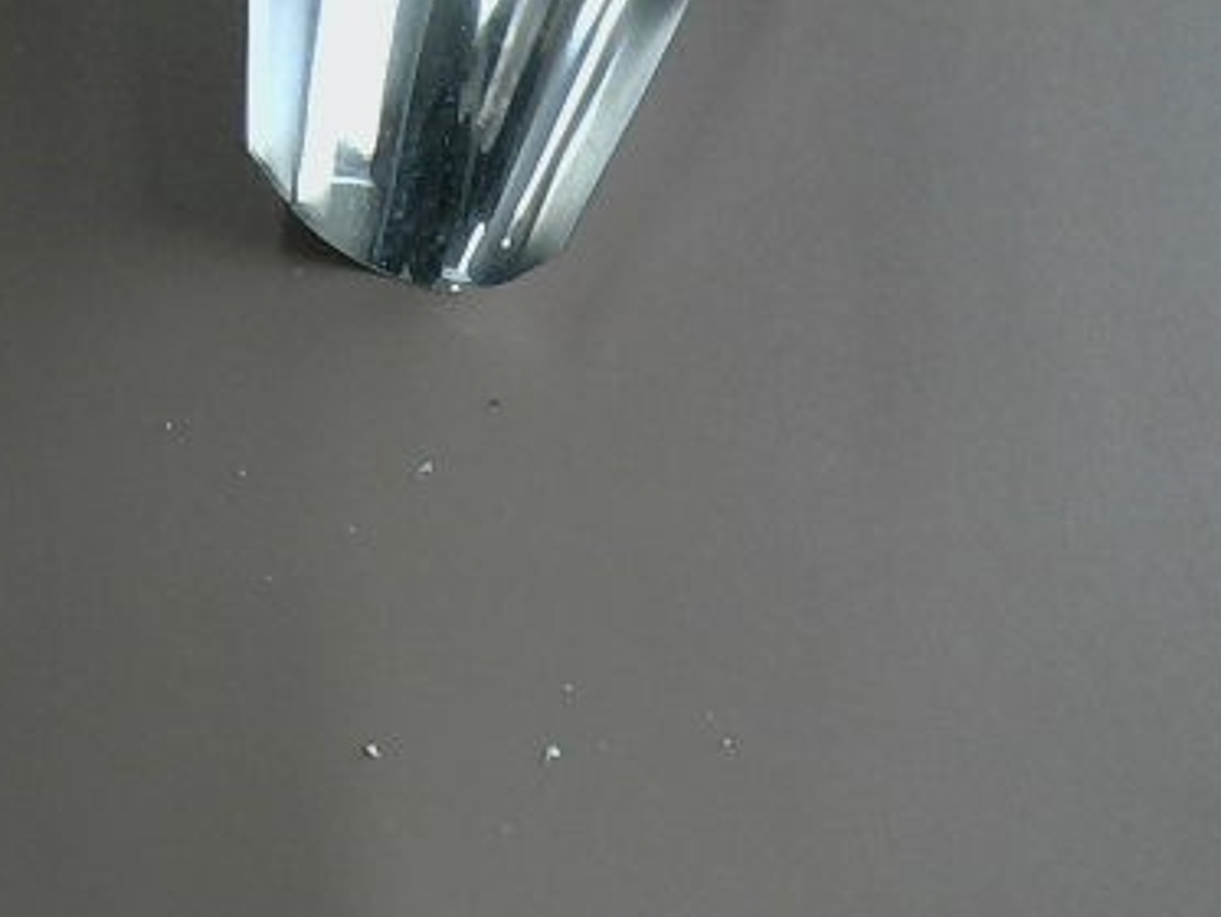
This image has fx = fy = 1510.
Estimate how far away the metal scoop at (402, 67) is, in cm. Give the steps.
Real span ≈ 8.5 cm
Edges: (247, 67), (659, 67)
Span in the image = 659 - 247 = 412 px
Distance from the camera = focal length * real span / span in the image = 1510 * 8.5 / 412 = 31.2 cm
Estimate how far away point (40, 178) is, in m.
0.327
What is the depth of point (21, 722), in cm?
33.3
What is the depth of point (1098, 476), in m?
0.330
